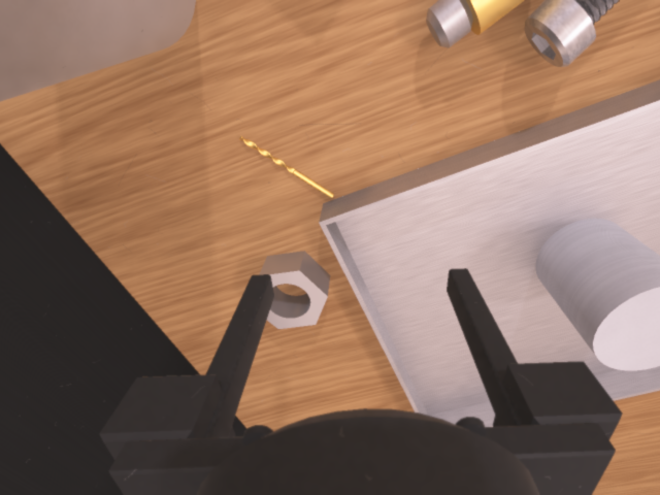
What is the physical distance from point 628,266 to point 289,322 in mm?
170

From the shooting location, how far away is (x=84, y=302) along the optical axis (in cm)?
45.9

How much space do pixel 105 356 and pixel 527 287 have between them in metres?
0.486

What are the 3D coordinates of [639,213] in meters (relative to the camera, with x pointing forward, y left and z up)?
(0.172, -0.167, 0.018)

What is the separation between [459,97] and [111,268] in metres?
0.213

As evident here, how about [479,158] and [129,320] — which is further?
[129,320]

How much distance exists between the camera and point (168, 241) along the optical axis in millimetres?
208

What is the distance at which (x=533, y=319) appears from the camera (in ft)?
0.700

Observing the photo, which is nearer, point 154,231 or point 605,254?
point 605,254

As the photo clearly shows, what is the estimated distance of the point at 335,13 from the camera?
0.144m

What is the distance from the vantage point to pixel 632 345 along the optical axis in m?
0.142

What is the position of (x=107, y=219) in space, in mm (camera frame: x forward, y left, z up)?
(203, 118, 15)

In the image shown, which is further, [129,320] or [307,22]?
[129,320]

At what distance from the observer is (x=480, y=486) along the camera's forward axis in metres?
0.040

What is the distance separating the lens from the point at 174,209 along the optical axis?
0.197m

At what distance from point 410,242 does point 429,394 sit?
0.134 m

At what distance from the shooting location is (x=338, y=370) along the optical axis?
25.4 centimetres
